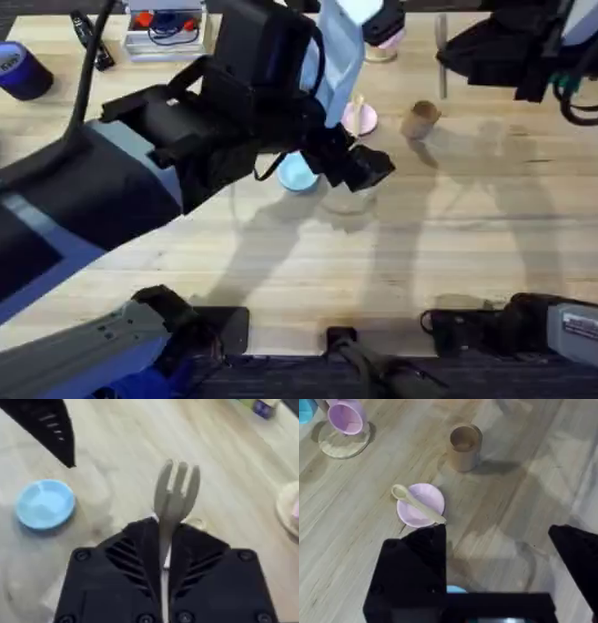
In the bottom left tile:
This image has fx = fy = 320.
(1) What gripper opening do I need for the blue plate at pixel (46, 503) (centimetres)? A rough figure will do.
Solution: ~8 centimetres
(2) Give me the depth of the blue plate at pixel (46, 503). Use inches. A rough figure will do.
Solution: ~18 inches
